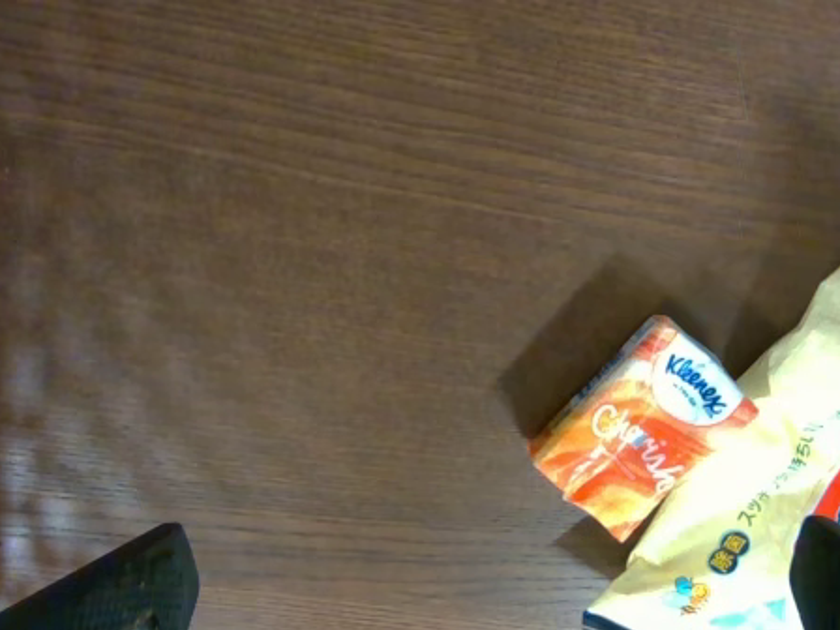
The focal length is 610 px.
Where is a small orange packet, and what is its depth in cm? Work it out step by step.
Pixel: (623, 441)
Endpoints: (568, 502), (713, 356)
Size in pixels = √((713 - 568)² + (502 - 356)²) = 206 px
Physical size ≈ 7.8 cm
Distance = focal length · physical size / size in pixels = 610 · 7.8 / 206 = 23.1 cm
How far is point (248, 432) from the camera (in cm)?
25.1
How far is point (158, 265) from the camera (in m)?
0.236
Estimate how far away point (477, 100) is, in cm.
23.0
